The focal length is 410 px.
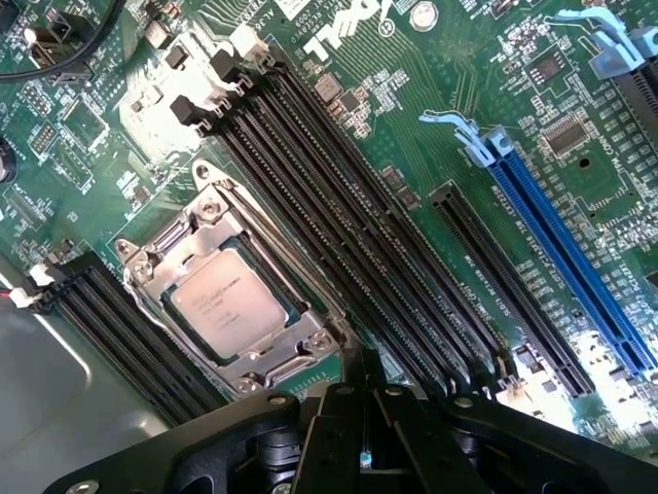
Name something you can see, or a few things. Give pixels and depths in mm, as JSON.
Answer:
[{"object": "cpu", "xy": [227, 303], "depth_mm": 168}, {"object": "motherboard", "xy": [494, 93], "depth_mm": 125}]

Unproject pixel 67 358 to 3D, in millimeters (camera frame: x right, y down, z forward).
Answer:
(-131, 53, 200)

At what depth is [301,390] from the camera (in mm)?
186

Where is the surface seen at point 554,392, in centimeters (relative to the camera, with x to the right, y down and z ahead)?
(8.8, 5.5, 15.6)

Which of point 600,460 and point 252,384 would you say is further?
point 252,384

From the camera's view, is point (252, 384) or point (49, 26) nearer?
point (49, 26)

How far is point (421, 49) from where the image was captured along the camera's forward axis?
12.5 centimetres

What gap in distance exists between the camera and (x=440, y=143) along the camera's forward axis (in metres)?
0.13

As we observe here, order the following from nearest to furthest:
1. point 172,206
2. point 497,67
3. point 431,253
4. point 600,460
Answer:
point 600,460 → point 497,67 → point 431,253 → point 172,206

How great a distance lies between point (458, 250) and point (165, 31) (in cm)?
12.9

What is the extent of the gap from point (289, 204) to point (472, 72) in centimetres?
7.4

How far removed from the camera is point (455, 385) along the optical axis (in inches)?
6.23

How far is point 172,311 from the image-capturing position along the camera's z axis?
18.0 cm

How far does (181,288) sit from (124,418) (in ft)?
0.29

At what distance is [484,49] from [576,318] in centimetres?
9.7

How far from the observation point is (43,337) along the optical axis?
197 mm

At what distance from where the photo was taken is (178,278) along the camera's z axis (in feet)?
0.56

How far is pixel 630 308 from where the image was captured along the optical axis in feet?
0.45
